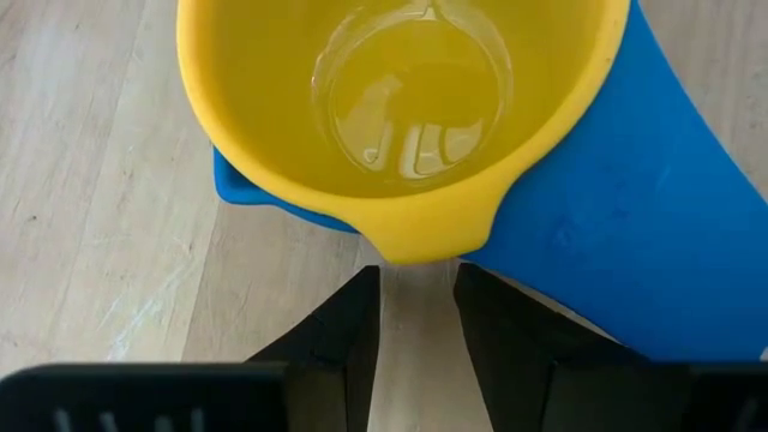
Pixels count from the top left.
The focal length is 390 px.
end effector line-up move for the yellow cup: Left by 1 cm, up by 5 cm
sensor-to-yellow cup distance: 11 cm
